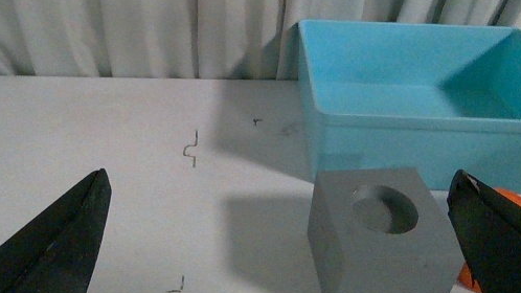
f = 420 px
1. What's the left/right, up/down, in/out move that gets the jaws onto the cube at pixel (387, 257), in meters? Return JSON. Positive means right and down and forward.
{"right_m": 0.099, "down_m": 0.179, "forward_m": 0.114}
